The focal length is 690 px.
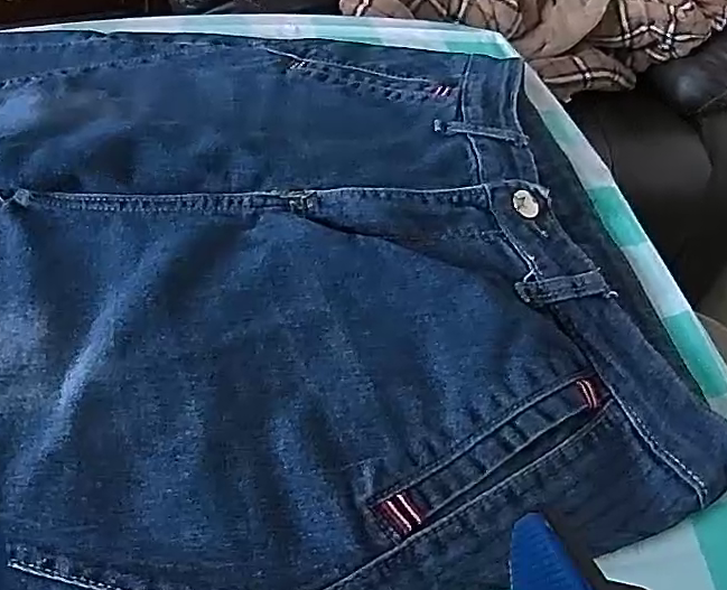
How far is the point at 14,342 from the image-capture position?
28.0 centimetres

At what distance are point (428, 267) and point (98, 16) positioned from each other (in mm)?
1023

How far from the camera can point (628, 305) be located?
356 millimetres

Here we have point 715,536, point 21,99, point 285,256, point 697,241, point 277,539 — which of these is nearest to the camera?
point 277,539

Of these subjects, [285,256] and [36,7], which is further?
[36,7]

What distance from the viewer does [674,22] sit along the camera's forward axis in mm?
847

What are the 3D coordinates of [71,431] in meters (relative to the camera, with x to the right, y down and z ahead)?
(-0.114, 0.054, 0.250)

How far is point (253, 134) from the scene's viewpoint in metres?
0.39

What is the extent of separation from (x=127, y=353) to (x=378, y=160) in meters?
0.18

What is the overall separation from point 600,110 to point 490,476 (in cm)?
77.2

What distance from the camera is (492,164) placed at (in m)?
0.40

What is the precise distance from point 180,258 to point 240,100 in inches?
6.60

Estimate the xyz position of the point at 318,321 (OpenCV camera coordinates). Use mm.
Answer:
(-20, 12, 310)

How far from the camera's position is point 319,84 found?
0.47 meters

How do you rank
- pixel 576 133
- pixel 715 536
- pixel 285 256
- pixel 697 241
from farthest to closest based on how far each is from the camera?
1. pixel 697 241
2. pixel 576 133
3. pixel 285 256
4. pixel 715 536

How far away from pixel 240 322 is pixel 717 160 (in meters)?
0.90

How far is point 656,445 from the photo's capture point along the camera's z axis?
28.9cm

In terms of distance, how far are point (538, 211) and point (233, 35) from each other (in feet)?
0.99

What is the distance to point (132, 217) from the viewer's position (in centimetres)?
34.6

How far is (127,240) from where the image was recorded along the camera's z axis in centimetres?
33.5

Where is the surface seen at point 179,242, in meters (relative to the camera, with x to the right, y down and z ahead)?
(-0.091, -0.027, 0.334)

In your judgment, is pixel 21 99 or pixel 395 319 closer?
pixel 395 319

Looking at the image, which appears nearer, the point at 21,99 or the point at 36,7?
the point at 21,99
